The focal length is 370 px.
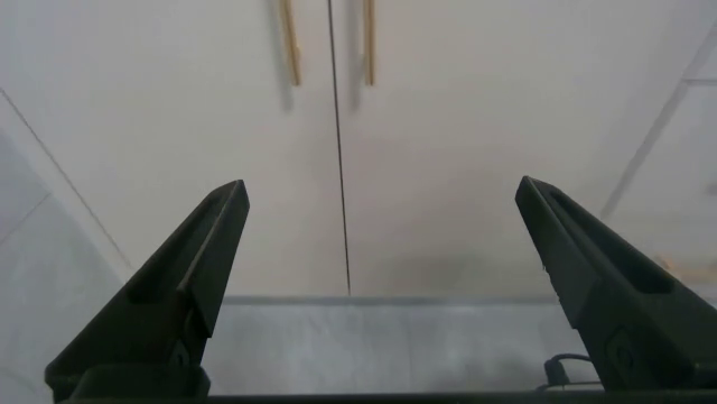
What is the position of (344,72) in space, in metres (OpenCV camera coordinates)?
(-0.017, -0.157, 0.426)

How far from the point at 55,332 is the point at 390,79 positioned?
0.65 meters

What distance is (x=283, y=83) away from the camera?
17.12 inches

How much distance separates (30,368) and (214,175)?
1.303 feet

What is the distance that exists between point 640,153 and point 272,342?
77.8cm

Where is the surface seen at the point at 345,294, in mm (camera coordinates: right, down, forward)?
(-28, 183, 759)

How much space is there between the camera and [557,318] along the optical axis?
842mm

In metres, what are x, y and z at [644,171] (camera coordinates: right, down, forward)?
(0.422, -0.052, 0.531)

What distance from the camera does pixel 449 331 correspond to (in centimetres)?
83.3

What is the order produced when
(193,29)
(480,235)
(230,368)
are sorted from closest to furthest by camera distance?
(193,29), (480,235), (230,368)

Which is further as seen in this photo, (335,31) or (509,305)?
(509,305)

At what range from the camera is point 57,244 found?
22.58 inches

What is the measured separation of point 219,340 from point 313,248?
38.3 centimetres

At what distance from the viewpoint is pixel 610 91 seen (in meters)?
0.44

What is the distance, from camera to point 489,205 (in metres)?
0.58

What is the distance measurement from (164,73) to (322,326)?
0.63 metres

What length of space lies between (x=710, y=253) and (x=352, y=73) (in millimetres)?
735

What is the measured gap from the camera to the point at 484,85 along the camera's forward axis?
1.433 feet

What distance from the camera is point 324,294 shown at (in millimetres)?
758

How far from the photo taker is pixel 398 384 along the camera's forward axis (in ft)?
2.47

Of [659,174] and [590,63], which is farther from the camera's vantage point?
[659,174]

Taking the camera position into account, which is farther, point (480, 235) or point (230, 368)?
point (230, 368)

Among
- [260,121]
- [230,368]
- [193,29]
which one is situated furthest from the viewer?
[230,368]
